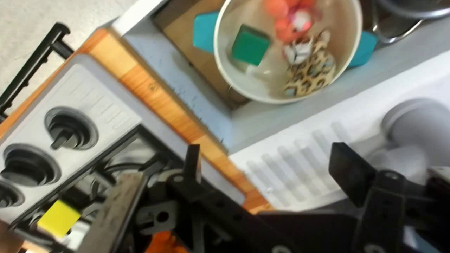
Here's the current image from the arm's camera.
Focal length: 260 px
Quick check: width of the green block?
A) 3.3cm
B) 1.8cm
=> A
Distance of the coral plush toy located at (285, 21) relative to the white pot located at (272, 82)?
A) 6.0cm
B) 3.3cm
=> A
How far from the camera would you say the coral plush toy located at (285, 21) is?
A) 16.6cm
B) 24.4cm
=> B
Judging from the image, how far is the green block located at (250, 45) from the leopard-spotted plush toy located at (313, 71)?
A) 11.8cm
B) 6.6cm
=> B
